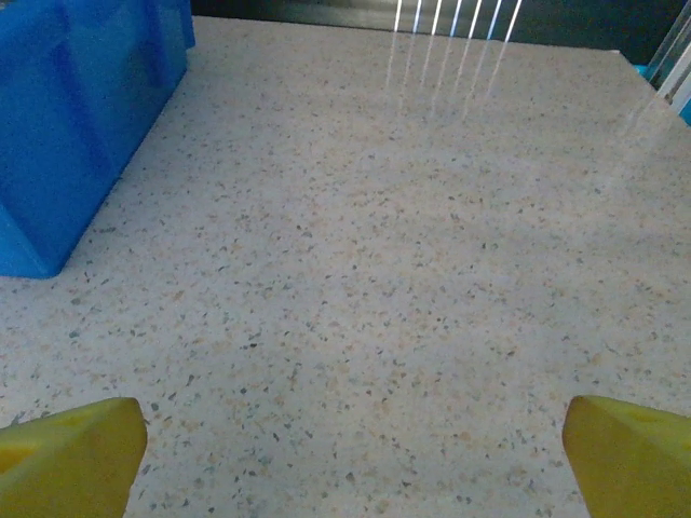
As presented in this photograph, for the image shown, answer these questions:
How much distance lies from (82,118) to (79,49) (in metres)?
0.028

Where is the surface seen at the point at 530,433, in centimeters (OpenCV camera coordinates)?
(7.1, 6.6, 16.3)

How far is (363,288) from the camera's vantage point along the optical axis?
20.2 centimetres

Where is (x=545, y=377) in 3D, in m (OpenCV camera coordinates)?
(0.085, 0.049, 0.179)

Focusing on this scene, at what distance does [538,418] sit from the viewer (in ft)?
0.548

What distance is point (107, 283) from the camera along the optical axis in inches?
7.56

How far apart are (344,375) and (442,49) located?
339 mm

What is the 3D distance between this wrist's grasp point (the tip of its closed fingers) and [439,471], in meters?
0.078

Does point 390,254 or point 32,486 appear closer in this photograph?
point 32,486

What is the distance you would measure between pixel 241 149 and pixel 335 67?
13.5 centimetres

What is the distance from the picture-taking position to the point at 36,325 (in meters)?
0.175

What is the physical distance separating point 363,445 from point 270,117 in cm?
22.5

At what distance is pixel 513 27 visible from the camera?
1.325ft

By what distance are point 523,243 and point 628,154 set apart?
5.54 inches

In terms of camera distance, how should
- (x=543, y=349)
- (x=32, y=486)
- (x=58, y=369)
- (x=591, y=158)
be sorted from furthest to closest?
1. (x=591, y=158)
2. (x=543, y=349)
3. (x=58, y=369)
4. (x=32, y=486)

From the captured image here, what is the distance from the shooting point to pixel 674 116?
13.50 inches

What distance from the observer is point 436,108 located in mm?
318

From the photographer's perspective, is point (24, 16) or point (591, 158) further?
point (591, 158)

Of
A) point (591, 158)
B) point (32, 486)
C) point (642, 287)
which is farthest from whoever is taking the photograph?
point (591, 158)

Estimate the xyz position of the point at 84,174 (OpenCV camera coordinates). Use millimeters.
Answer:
(-124, -42, 197)

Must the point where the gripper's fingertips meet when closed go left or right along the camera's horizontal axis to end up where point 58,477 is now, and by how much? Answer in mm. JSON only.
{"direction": "left", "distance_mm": 48}

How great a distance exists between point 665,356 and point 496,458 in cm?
10.1

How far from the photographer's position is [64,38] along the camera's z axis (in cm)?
16.0

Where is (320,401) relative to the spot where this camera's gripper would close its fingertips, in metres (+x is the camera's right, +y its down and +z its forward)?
(-0.012, 0.019, 0.072)

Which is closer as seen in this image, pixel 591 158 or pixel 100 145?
pixel 100 145

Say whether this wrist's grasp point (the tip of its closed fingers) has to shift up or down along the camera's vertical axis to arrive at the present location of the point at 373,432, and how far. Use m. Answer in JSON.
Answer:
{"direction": "down", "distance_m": 0.029}

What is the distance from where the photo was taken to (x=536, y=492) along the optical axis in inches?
5.86
